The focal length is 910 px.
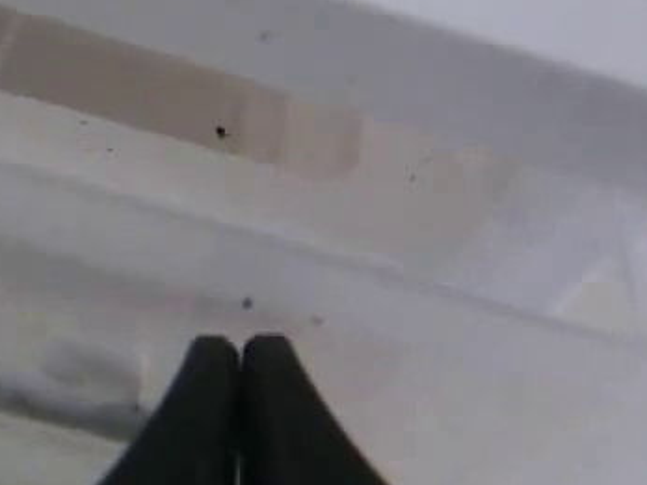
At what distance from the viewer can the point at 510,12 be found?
123 mm

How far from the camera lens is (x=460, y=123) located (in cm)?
12.7

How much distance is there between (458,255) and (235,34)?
0.081 meters

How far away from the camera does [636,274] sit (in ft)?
1.476

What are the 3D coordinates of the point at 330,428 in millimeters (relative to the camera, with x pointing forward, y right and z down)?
(95, 1, 19)

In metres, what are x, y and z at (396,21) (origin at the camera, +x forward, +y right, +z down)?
(0.115, 0.009, -0.028)

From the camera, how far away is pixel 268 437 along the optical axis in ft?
0.300

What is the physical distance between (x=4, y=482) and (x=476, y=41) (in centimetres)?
23.9

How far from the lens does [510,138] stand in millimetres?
128

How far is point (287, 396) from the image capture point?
0.100 meters

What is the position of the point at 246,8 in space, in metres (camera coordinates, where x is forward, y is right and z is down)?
(0.114, -0.010, -0.030)

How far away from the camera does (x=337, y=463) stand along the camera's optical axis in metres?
0.088

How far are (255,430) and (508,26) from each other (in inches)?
2.46

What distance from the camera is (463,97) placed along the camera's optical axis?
12.3 cm

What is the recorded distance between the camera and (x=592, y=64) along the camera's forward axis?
0.399 ft

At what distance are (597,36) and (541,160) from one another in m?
0.018
